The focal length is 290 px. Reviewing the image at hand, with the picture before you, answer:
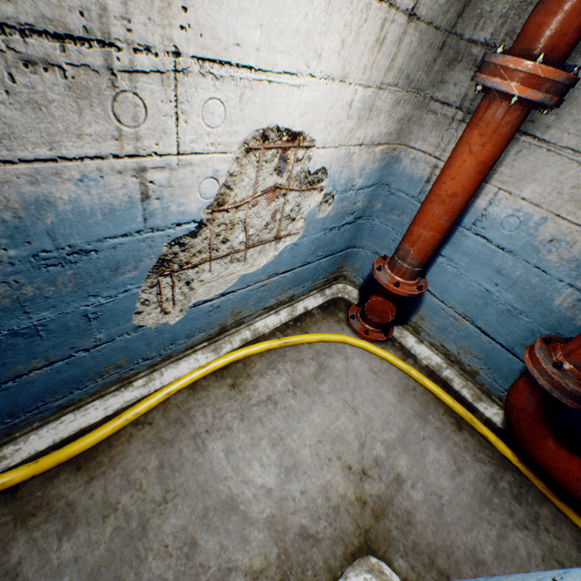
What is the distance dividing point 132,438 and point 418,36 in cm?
296

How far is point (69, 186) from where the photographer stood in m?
1.03

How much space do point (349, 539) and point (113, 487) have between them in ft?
4.56

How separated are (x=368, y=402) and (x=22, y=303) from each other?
2.28 m

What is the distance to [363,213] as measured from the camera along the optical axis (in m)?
2.63

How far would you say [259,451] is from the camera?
1937 mm

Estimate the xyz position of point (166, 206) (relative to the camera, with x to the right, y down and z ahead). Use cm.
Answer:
(-56, -38, 132)

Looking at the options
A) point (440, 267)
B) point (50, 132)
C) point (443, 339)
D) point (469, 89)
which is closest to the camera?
point (50, 132)

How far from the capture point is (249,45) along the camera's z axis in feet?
3.69

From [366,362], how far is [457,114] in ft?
6.78

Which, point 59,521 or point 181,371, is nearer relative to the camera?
point 59,521

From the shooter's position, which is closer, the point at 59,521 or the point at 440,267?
the point at 59,521

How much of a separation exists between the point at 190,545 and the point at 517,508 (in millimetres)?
2199

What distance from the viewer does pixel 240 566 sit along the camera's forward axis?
59.7 inches

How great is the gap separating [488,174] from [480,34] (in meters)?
0.84

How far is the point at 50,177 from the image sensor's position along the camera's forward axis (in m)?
0.98

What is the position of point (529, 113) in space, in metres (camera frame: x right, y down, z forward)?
(1.47, -1.08, 1.78)

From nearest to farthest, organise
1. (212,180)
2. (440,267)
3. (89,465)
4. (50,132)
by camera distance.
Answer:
1. (50,132)
2. (212,180)
3. (89,465)
4. (440,267)

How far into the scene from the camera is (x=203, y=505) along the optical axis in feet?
5.47

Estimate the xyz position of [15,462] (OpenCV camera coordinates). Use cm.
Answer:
(-150, 94, 159)

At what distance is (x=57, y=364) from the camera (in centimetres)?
147

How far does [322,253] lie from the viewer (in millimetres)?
2602

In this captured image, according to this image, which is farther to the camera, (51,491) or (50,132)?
(51,491)
